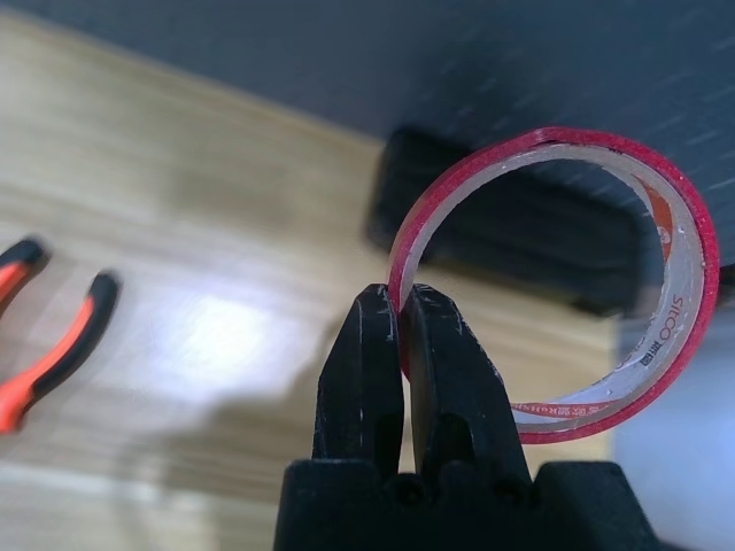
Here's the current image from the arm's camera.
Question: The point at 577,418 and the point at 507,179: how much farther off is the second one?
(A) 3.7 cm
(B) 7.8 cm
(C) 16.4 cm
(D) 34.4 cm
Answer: (C) 16.4 cm

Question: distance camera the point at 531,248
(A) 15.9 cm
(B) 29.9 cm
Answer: (B) 29.9 cm

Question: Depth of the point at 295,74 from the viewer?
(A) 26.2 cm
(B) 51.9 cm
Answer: (A) 26.2 cm

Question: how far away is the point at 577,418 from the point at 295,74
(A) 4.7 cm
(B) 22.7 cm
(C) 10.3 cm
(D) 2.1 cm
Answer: (B) 22.7 cm

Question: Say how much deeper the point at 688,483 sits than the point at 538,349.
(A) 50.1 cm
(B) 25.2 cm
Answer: (B) 25.2 cm

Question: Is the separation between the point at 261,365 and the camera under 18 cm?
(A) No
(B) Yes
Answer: (A) No

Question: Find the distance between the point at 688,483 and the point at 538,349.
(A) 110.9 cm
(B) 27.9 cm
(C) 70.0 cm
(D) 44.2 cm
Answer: (D) 44.2 cm

